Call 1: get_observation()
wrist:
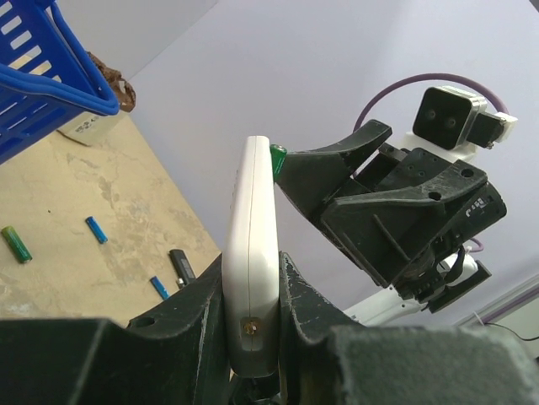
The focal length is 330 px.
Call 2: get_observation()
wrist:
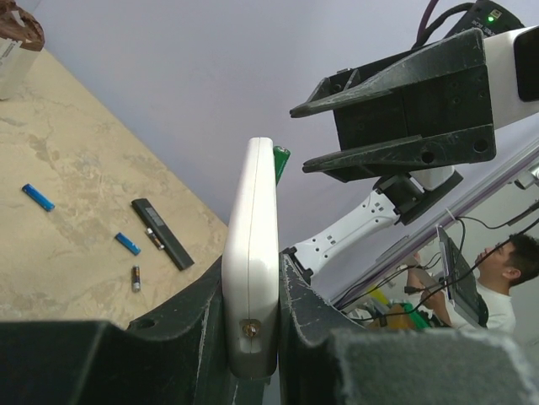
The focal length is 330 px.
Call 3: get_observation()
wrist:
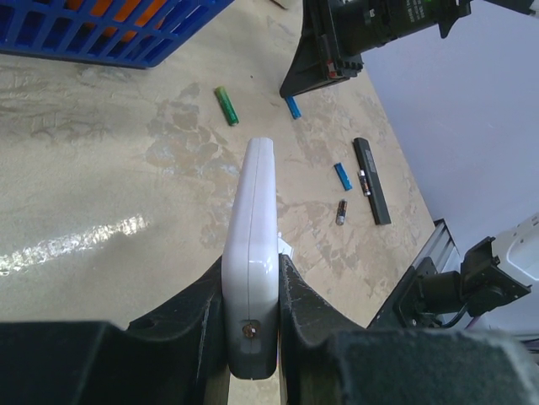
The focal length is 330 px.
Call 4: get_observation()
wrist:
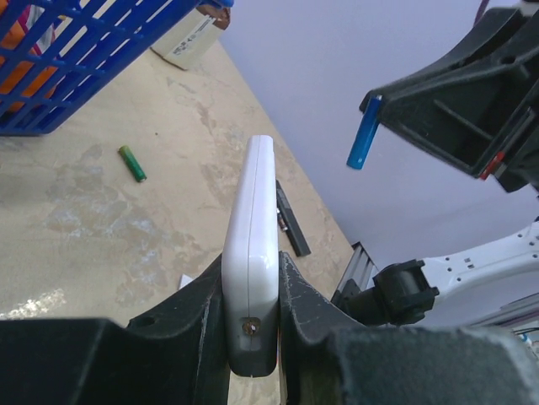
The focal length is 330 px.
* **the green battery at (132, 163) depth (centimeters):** 35.7
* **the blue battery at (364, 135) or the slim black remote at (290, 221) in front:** blue battery
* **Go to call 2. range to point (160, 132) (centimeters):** 80.4
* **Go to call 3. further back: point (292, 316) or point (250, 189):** point (250, 189)
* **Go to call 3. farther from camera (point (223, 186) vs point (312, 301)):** point (223, 186)
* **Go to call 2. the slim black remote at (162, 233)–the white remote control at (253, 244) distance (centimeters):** 51.5
